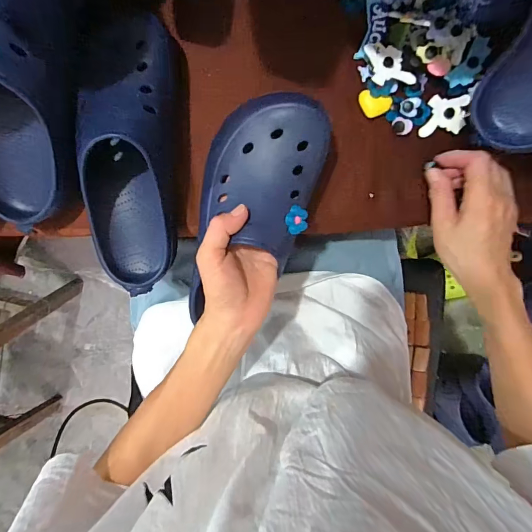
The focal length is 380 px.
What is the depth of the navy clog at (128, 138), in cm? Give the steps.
Edge pixels: (145, 13), (131, 296)
Physical size ≈ 27.0 cm
Size in pixels = sqrt((145 - 131)^2 + (296 - 13)^2) = 283 px
Depth = focal length * physical size / size in pixels = 380 * 27.0 / 283 = 36.3 cm
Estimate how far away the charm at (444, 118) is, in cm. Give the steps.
Edge pixels: (418, 135), (470, 94)
Physical size ≈ 6.8 cm
Size in pixels = sqrt((470 - 418)^2 + (135 - 94)^2) = 66 px
Depth = focal length * physical size / size in pixels = 380 * 6.8 / 66 = 39.2 cm
